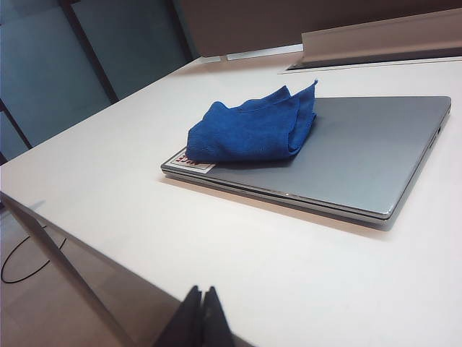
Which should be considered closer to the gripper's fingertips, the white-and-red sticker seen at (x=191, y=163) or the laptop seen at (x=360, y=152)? laptop
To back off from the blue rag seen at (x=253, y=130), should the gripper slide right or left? left
